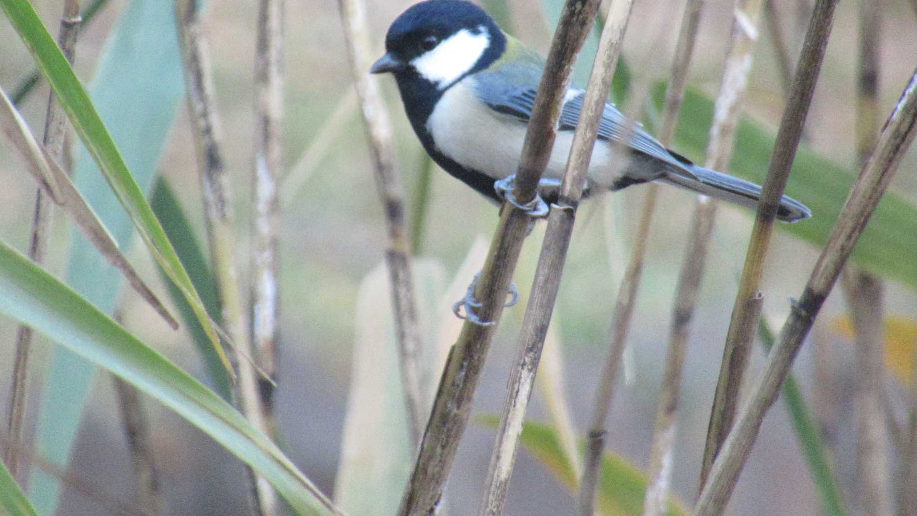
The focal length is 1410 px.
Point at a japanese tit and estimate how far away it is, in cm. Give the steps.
Location: (500, 100)
Edges: (387, 51), (809, 216)
Size in the image = √((809 - 387)² + (216 - 51)²) = 453 px
True size ≈ 12.8 cm
Depth = focal length · true size / size in the image = 1410 · 12.8 / 453 = 39.8 cm
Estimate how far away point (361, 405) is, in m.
0.360
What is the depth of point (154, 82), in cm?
33.5
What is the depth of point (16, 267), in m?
0.230
